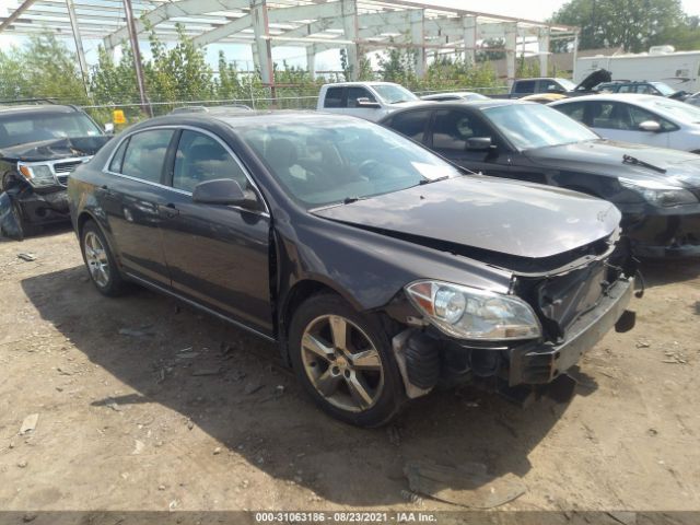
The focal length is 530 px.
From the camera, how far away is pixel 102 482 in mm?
2680

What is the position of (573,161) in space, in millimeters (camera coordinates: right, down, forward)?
(2220, -1004, 5289)

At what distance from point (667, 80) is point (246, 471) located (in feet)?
90.4

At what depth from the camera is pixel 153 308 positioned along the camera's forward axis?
4879mm

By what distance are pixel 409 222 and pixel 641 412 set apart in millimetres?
1710

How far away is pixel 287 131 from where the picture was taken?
3686 millimetres

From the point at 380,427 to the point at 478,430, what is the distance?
547 mm

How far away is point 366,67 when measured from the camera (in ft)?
78.2

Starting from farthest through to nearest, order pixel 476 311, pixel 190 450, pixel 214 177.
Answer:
pixel 214 177 → pixel 190 450 → pixel 476 311

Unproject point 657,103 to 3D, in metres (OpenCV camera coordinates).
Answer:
(4.85, -2.51, 8.40)

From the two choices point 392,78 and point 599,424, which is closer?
point 599,424

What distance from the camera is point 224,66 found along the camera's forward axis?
19500 millimetres

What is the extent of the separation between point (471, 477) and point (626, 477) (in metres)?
0.73

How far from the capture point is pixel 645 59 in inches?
990

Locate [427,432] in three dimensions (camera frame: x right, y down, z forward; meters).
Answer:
(0.42, 0.93, 2.92)

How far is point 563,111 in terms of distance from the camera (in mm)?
8641

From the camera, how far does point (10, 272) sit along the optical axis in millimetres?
6234

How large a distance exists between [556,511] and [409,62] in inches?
991

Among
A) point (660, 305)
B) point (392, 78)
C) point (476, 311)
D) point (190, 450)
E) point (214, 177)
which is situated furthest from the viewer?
point (392, 78)

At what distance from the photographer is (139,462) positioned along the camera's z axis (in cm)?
282

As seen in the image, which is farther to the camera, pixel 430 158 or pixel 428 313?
pixel 430 158

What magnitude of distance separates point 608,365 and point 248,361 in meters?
2.45

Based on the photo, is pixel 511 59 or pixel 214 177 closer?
pixel 214 177
